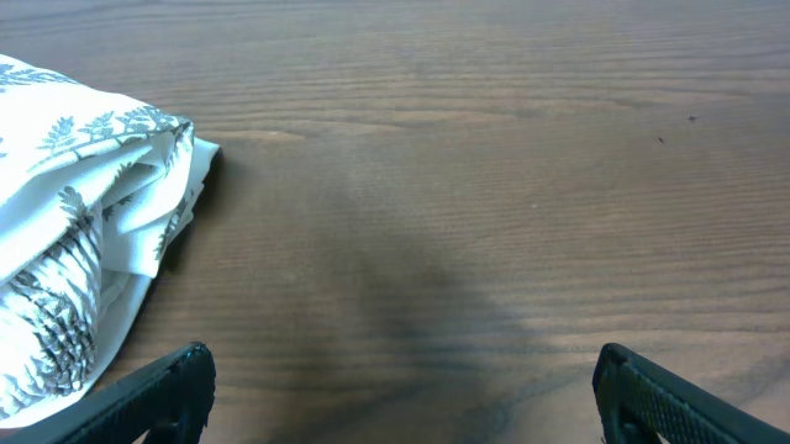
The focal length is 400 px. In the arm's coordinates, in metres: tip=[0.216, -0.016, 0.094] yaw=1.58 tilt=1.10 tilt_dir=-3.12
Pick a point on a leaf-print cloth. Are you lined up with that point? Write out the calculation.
Leaf-print cloth: pixel (105, 159)
Going straight down, the gripper lands at: (400, 437)
Error right in the image ≈ -0.117 m
Error up in the image ≈ 0.086 m
Image right, in the arm's axes = (cos(yaw), sin(yaw)) = (cos(1.58), sin(1.58)) = (-0.009, 1.000)
Image up, in the arm's axes = (-sin(yaw), cos(yaw)) = (-1.000, -0.009)
Move = error right × image right + error up × image up = -0.117 × (-0.009, 1.000) + 0.086 × (-1.000, -0.009) = (-0.085, -0.118) m
New position = tip + move = (0.216, -0.016) + (-0.085, -0.118) = (0.131, -0.134) m
Length of the move = √((-0.085)² + (-0.118)²) = 0.145 m
Lined up (within 0.02 m)? 0.145 ≥ 0.02, so no
